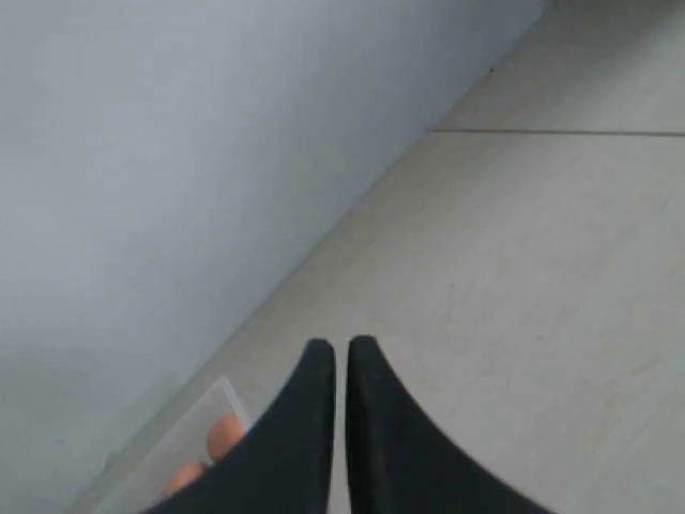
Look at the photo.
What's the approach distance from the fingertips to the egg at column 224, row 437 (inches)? 10.6 inches in the pointing direction.
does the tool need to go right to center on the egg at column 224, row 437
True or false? False.
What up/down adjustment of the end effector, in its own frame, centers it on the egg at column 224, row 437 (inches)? Move the gripper 10.0 inches down.
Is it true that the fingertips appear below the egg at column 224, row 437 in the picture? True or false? False.
